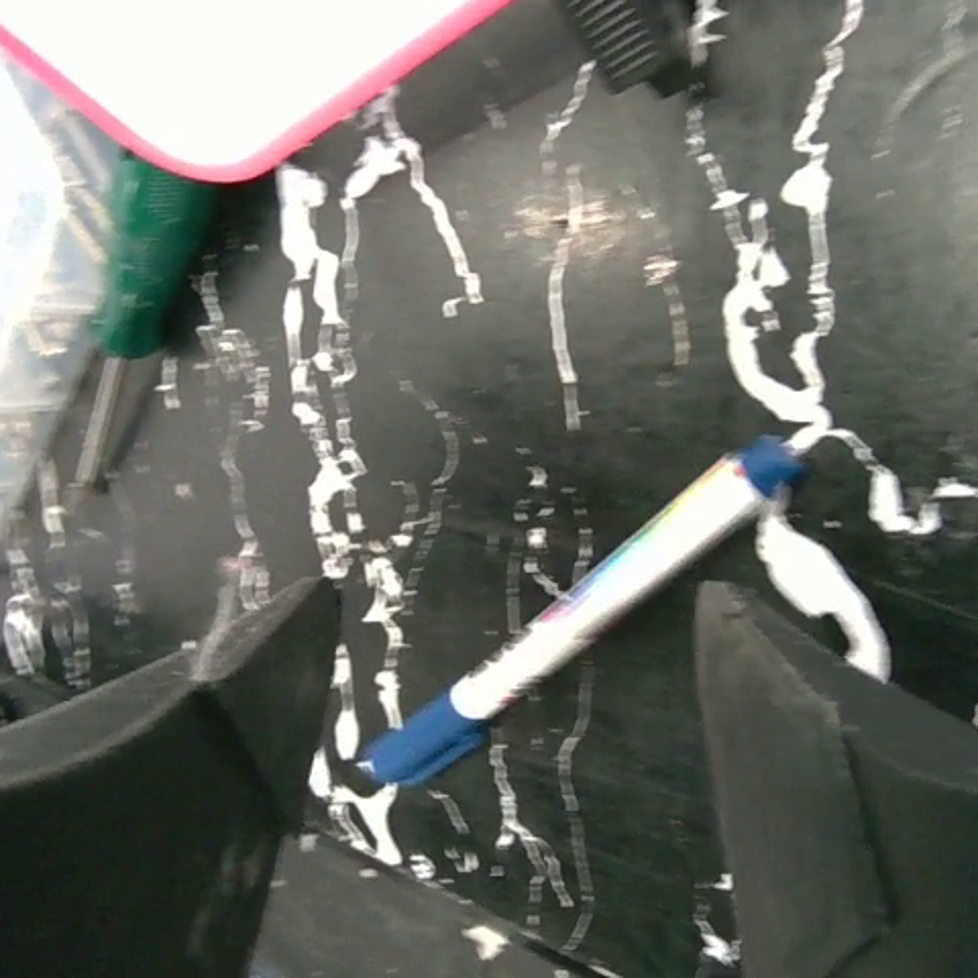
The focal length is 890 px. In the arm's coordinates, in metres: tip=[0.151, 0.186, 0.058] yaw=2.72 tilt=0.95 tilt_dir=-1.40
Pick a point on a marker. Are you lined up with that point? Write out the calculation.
Marker: at (734, 490)
Spot straight below the gripper: (637, 563)
Offset right in the image ≈ 0.021 m
Offset up in the image ≈ 0.016 m
Image right, in the arm's axes = (cos(yaw), sin(yaw)) = (cos(2.72), sin(2.72)) = (-0.912, 0.409)
Image up, in the arm's axes = (-sin(yaw), cos(yaw)) = (-0.409, -0.912)
Move = offset right · image right + offset up · image up = 0.021 · (-0.912, 0.409) + 0.016 · (-0.409, -0.912) = (-0.026, -0.006) m
Target = tip + move = (0.151, 0.186) + (-0.026, -0.006) = (0.125, 0.180) m
Length of the move = √((-0.026)² + (-0.006)²) = 0.027 m
Lined up (within 0.02 m)? 0.027 ≥ 0.02, so no
